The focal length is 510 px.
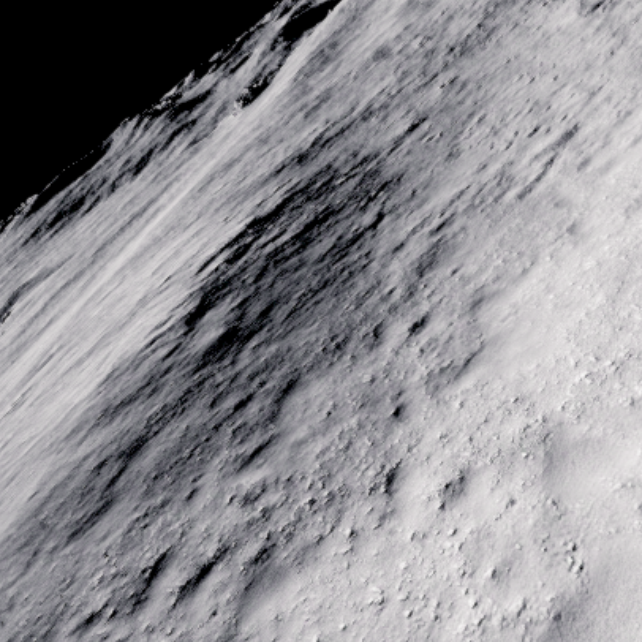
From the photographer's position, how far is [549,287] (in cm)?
839

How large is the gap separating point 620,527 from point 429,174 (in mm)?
13844

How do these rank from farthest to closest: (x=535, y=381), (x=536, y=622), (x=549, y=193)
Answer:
(x=549, y=193)
(x=535, y=381)
(x=536, y=622)

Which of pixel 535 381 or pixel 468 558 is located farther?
pixel 535 381

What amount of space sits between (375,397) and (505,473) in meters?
3.13

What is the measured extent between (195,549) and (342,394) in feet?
11.5

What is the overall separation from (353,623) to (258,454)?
13.2 ft

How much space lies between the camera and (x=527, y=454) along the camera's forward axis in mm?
5945

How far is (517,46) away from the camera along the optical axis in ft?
72.4

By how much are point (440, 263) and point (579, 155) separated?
4.06 m

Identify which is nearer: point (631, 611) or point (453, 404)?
point (631, 611)

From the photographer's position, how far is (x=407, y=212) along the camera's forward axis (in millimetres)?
15219

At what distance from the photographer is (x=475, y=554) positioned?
17.7 feet

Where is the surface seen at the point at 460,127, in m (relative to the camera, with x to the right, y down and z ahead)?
(5.21, -7.32, 18.77)

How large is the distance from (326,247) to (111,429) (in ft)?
27.3

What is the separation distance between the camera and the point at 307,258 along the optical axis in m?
16.3

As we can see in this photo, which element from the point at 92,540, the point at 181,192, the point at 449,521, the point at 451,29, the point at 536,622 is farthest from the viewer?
the point at 181,192

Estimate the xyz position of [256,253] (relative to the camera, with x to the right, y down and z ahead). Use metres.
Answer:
(-2.48, -2.62, 19.09)

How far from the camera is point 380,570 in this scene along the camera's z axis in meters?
5.98

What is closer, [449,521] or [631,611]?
[631,611]

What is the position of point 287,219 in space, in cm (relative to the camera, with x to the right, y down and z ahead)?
(-146, -433, 2092)

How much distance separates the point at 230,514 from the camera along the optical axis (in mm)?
8306

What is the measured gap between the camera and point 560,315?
758cm
